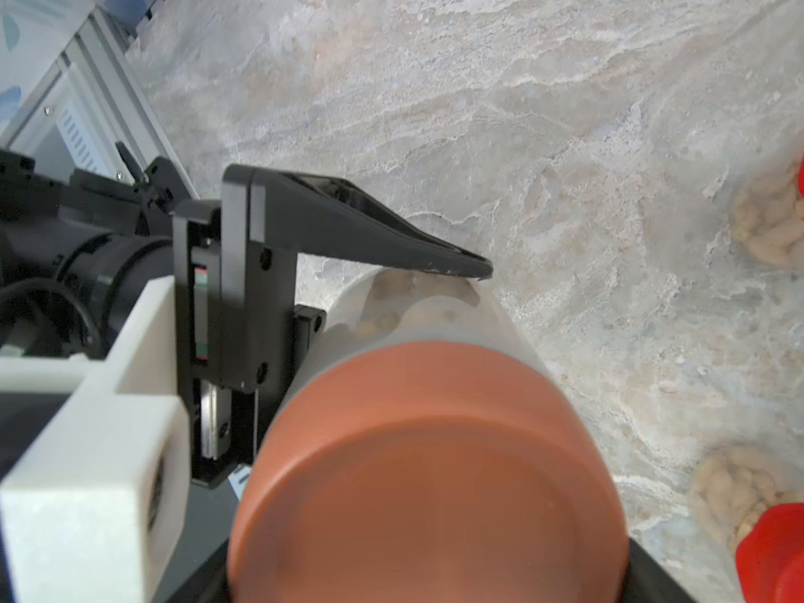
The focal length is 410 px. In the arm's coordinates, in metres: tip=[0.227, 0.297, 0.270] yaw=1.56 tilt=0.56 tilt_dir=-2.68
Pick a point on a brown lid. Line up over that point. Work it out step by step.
Brown lid: at (428, 546)
Where the gripper would land: (440, 558)
Error right in the image ≈ 0.002 m
Error up in the image ≈ 0.011 m
Image right, in the arm's axes = (cos(yaw), sin(yaw)) = (cos(1.56), sin(1.56)) = (0.011, 1.000)
Image up, in the arm's axes = (-sin(yaw), cos(yaw)) = (-1.000, 0.011)
Move = error right · image right + error up · image up = 0.002 · (0.011, 1.000) + 0.011 · (-1.000, 0.011) = (-0.011, 0.002) m
New position = tip + move = (0.227, 0.297) + (-0.011, 0.002) = (0.216, 0.299) m
Distance to move = √((-0.011)² + 0.002²) = 0.011 m
Already lined up (within 0.02 m)? 0.011 < 0.02, so yes
